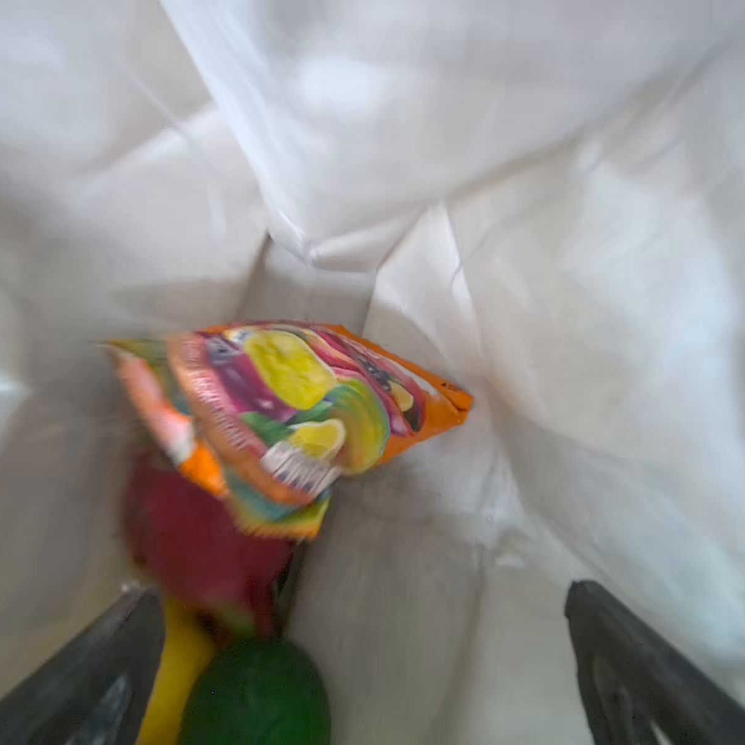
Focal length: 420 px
Zoomed in at the top of this image and scrolling down, which of the pink dragon fruit near (x=202, y=541) or the dark green fruit near (x=261, y=689) comes into view first?
the pink dragon fruit
If the pink dragon fruit near (x=202, y=541) switched sides relative to the gripper, would it end up on the camera's left?
no
Which sideways error, right or left from the camera's view, does the gripper have when the dark green fruit near (x=261, y=689) is the reference?
right
